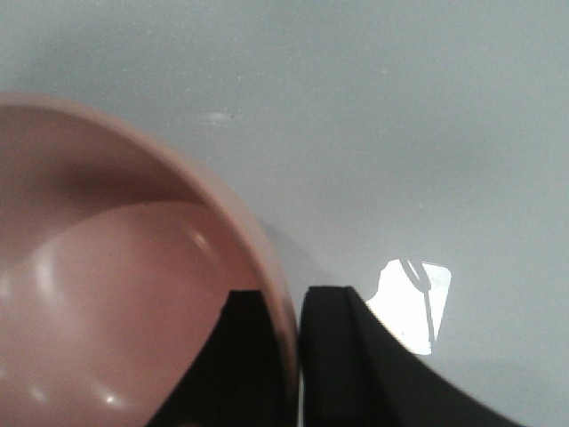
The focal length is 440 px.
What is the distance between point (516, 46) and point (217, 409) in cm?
15.5

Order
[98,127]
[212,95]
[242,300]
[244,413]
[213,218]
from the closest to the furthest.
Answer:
[244,413] → [242,300] → [98,127] → [213,218] → [212,95]

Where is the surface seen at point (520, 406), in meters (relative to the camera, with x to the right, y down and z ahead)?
(0.096, 0.082, 0.178)

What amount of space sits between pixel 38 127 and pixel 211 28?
0.075 m

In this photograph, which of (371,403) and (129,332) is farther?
(129,332)

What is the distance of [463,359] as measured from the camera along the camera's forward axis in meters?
0.177

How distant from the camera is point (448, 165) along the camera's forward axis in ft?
0.545

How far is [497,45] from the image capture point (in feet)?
0.517

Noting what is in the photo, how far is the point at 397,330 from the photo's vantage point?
177 mm

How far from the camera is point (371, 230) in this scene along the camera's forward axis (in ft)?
0.570

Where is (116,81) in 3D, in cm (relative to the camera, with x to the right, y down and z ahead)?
(-6.7, -4.9, 17.7)

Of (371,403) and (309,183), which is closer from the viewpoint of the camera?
(371,403)

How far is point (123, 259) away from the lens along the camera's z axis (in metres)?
0.159

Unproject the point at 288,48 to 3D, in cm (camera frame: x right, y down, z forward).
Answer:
(0.3, -5.9, 16.7)

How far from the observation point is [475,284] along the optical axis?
0.172 m

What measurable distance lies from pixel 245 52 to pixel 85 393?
13.6 centimetres

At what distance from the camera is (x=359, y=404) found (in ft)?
0.247

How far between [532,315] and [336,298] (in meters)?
0.105

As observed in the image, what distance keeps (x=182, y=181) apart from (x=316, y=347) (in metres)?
0.083

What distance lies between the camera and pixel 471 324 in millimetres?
175

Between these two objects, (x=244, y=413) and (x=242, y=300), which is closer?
(x=244, y=413)

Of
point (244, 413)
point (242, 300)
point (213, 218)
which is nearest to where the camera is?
point (244, 413)
